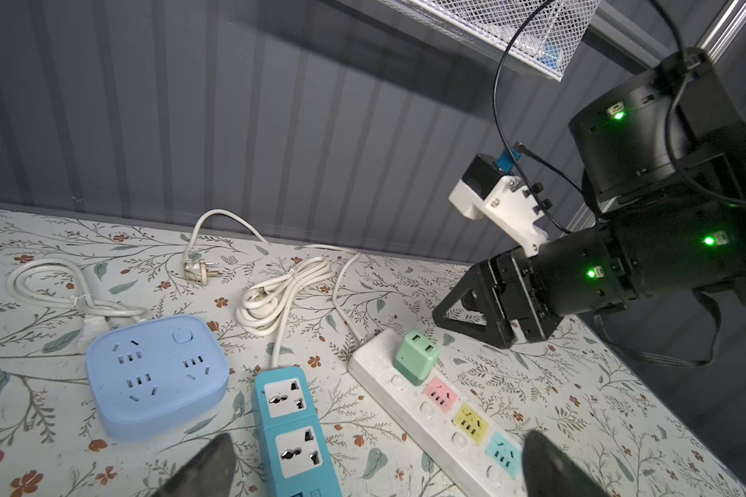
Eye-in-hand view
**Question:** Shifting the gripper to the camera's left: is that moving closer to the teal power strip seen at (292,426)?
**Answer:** yes

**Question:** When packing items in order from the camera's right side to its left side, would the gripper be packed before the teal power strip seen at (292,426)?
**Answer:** yes

